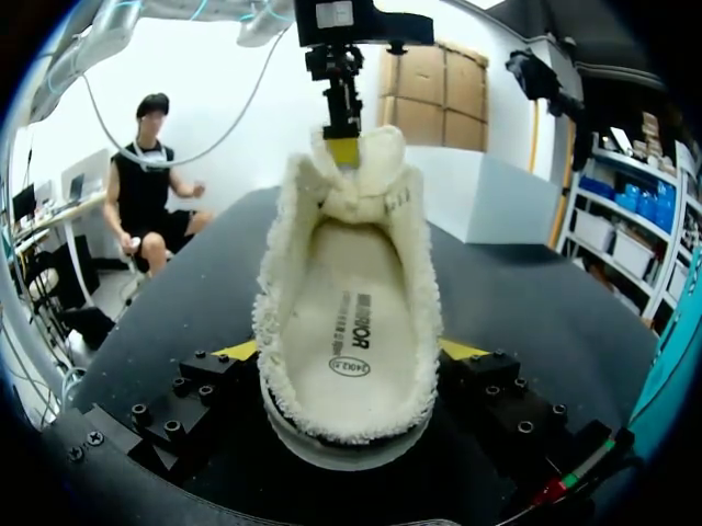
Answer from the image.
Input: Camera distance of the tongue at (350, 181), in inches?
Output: 7.4 inches
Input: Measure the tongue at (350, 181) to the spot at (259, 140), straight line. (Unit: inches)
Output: 55.3 inches
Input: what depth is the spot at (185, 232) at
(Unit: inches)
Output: 43.0 inches
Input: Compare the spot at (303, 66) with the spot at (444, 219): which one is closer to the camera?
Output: the spot at (444, 219)
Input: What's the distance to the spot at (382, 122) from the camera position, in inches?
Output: 48.9 inches
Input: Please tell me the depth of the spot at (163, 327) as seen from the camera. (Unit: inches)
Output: 4.7 inches
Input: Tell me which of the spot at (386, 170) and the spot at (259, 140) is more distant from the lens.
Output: the spot at (259, 140)
